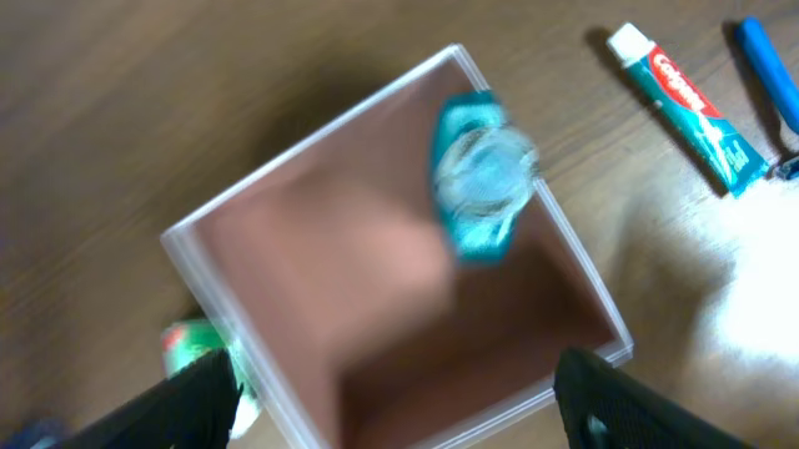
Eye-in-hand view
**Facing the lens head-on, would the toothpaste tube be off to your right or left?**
Left

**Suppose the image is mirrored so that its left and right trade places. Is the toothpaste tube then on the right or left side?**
Left

